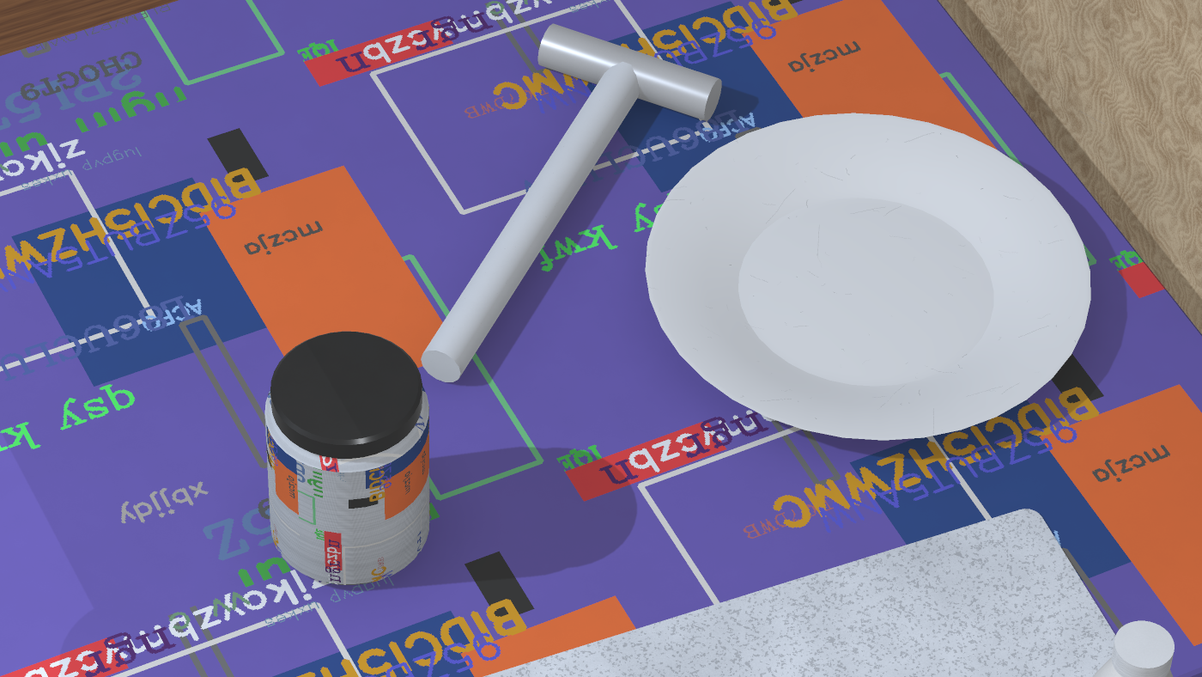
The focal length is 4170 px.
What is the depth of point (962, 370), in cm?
237.8
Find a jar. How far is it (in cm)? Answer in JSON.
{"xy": [348, 458], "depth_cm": 218.9}
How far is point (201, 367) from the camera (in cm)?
237.3
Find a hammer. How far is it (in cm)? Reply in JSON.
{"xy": [562, 175], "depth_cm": 244.8}
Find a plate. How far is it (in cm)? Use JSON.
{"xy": [868, 277], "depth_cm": 242.9}
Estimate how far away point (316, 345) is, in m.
2.225
